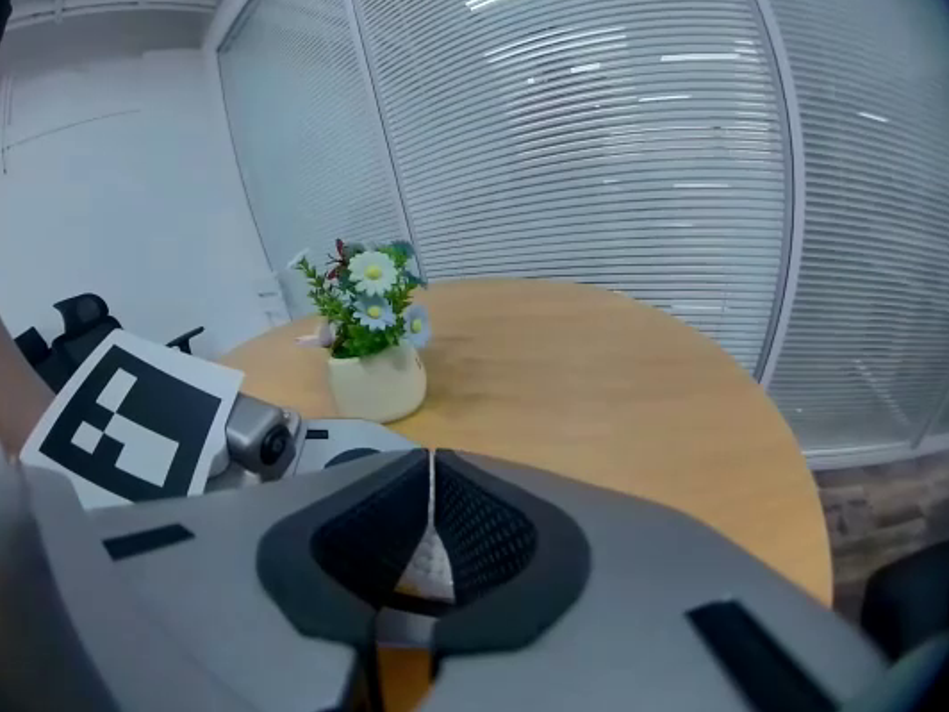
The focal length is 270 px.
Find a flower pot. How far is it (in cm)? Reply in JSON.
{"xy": [386, 384], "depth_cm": 25.8}
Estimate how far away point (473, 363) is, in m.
0.34
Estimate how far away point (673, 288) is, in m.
0.56
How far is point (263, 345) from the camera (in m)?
0.60
